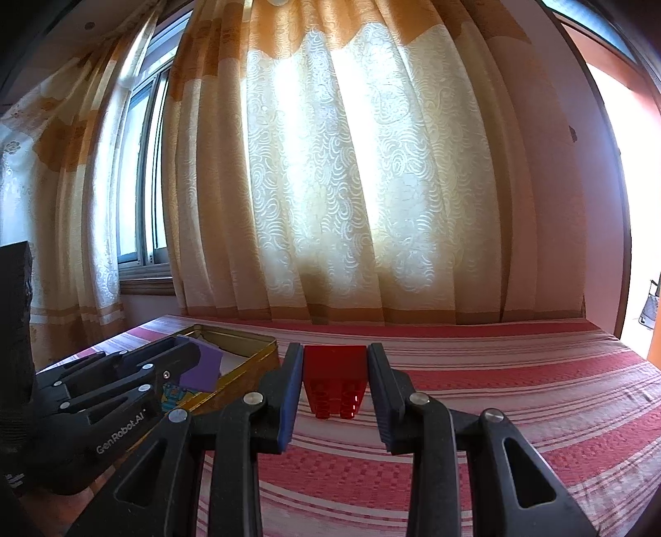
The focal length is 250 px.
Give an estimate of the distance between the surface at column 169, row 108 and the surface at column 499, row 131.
Best guess: 88.1 centimeters.
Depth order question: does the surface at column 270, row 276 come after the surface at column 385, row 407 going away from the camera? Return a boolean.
true
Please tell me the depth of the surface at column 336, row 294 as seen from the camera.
Looks like 52.8 centimeters.
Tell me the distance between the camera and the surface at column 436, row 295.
The camera is 47.2 centimeters from the surface at column 436, row 295.
